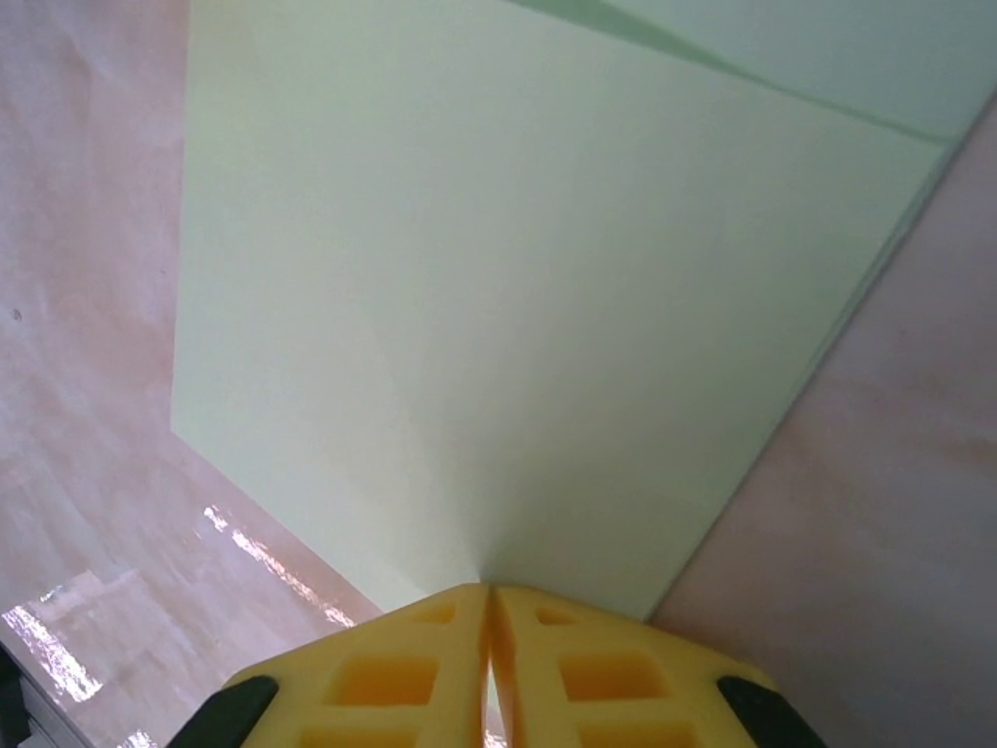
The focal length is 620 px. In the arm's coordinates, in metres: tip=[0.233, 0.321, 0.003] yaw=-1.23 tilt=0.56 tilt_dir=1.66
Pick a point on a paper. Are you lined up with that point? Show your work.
Paper: at (521, 268)
Where the gripper would land: (503, 612)
Gap right in the picture ≈ 0.005 m
Gap up in the picture ≈ 0.053 m
Picture right, in the arm's axes = (cos(yaw), sin(yaw)) = (cos(-1.23), sin(-1.23)) = (0.334, -0.942)
Picture up, in the arm's axes = (-sin(yaw), cos(yaw)) = (0.942, 0.334)
Move = gap right × picture right + gap up × picture up = 0.005 × (0.334, -0.942) + 0.053 × (0.942, 0.334) = (0.052, 0.013) m
Target = tip + move = (0.233, 0.321) + (0.052, 0.013) = (0.285, 0.334) m
Length of the move = √(0.052² + 0.013²) = 0.054 m
Lined up (within 0.02 m)? 0.054 ≥ 0.02, so no
